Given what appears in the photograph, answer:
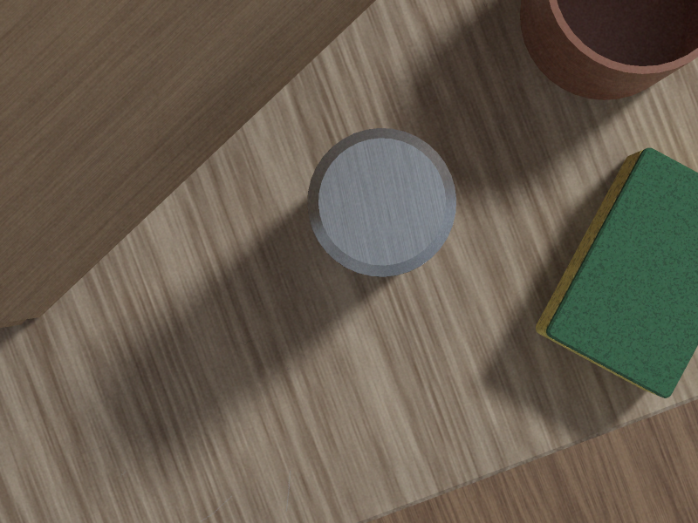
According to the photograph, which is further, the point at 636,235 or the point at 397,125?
the point at 397,125

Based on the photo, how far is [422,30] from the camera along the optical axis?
0.60m

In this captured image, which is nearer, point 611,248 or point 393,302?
point 611,248

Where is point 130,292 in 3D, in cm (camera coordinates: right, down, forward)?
(-9.9, 1.4, 60.4)

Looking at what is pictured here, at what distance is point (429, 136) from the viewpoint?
604 mm

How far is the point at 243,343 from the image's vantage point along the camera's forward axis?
1.980 ft

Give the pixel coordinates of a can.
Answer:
(381, 202)

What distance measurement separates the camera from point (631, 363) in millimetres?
564

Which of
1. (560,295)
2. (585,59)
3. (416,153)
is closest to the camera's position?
(416,153)

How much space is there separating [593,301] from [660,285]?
0.095 feet

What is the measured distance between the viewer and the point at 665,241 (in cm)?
56.5

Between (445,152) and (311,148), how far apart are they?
6.1 cm

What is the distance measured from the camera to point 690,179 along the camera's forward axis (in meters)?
0.56

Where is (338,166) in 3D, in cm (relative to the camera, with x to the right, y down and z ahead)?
(-0.4, -3.4, 47.0)

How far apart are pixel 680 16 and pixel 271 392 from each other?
0.25 m

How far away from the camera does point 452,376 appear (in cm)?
60.3

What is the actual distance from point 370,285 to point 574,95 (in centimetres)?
12.7

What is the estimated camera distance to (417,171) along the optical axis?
0.47 meters
